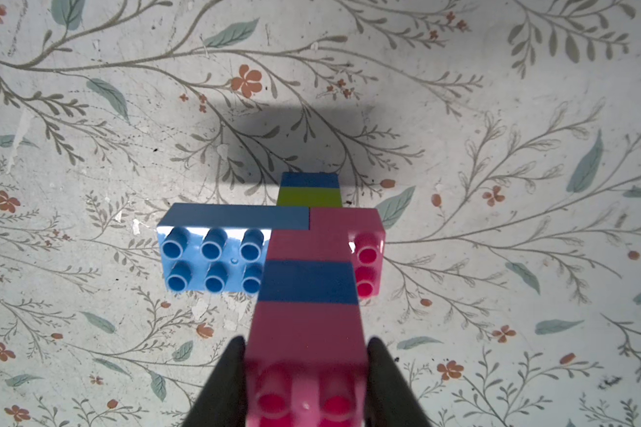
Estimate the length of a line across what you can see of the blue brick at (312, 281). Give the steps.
Real size ≈ 3.0 cm
Opposite edges: (263, 280), (355, 283)
Size in pixels = sqrt((355 - 263)^2 + (283 - 280)^2) = 92 px
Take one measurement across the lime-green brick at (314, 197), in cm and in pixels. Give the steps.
Real size ≈ 3.2 cm
Opposite edges: (278, 197), (341, 197)
Size in pixels = 341 - 278 = 63 px
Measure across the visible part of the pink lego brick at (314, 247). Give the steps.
Real size ≈ 4.8 cm
Opposite edges: (269, 243), (382, 255)
Size in pixels = sqrt((382 - 269)^2 + (255 - 243)^2) = 114 px
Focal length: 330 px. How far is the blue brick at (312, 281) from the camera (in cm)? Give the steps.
Depth = focal length * real size / size in pixels = 330 * 3.0 / 92 = 10.8 cm
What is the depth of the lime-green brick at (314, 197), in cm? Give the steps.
Depth = focal length * real size / size in pixels = 330 * 3.2 / 63 = 16.8 cm
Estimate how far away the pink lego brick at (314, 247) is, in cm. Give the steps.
Depth = focal length * real size / size in pixels = 330 * 4.8 / 114 = 13.9 cm
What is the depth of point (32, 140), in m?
0.183
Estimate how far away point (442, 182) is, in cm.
19.0
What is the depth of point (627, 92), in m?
0.171
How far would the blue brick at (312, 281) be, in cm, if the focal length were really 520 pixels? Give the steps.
Depth = focal length * real size / size in pixels = 520 * 3.0 / 92 = 17.0 cm
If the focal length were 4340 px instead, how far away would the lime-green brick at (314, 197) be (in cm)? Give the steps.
Depth = focal length * real size / size in pixels = 4340 * 3.2 / 63 = 220.4 cm
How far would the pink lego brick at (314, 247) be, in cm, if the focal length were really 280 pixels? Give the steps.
Depth = focal length * real size / size in pixels = 280 * 4.8 / 114 = 11.8 cm
